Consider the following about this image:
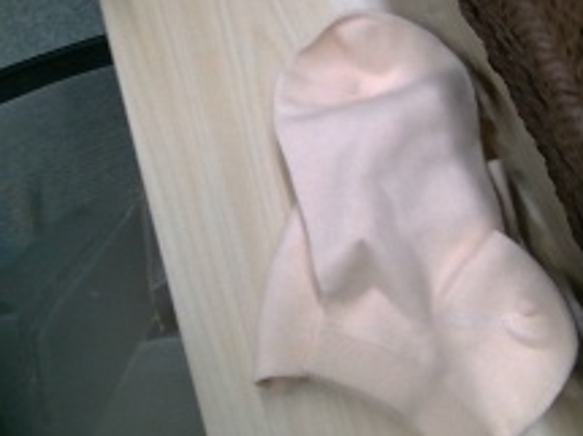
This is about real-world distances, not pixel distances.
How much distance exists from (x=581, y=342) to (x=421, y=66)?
12.7 cm

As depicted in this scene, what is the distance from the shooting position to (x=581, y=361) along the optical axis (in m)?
0.207

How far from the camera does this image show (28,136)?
38.5cm

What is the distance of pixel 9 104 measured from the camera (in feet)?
1.361

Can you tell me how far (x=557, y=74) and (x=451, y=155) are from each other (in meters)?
0.066

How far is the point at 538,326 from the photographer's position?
0.689 feet

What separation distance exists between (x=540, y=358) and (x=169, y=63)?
0.208 meters

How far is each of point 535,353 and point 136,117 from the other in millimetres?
200

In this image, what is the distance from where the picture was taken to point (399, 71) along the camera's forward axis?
251 mm

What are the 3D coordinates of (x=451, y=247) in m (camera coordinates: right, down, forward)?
(0.063, 0.012, 0.228)

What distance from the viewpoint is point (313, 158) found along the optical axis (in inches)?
9.87

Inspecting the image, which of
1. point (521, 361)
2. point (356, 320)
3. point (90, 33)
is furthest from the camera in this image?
point (90, 33)

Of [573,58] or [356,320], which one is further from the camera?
[356,320]

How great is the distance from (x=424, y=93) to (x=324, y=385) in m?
0.125

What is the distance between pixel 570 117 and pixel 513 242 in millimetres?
66

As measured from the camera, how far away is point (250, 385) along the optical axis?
9.31 inches

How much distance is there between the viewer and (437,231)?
231 millimetres

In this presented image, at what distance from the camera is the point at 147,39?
0.954ft

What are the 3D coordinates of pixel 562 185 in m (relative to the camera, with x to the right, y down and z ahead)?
(0.102, -0.012, 0.214)

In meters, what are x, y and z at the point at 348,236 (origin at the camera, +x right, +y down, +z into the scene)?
(0.024, 0.007, 0.240)

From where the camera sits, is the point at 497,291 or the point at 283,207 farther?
the point at 283,207

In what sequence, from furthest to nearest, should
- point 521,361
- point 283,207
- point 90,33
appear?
1. point 90,33
2. point 283,207
3. point 521,361
